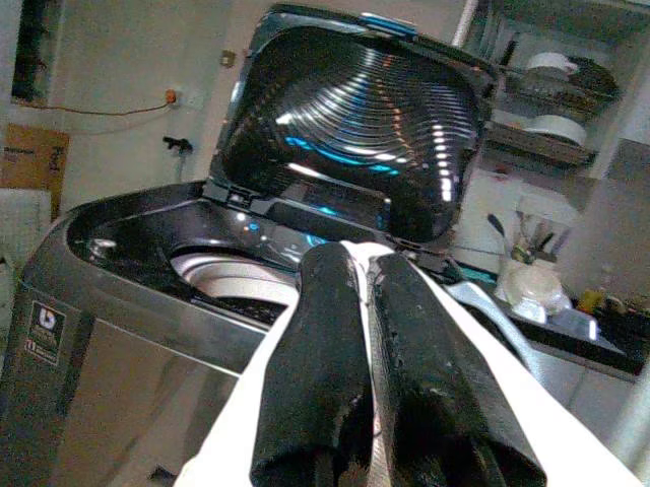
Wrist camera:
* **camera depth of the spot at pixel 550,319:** 1.389 metres
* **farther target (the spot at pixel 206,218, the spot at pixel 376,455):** the spot at pixel 206,218
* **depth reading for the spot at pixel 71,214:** 0.448 metres
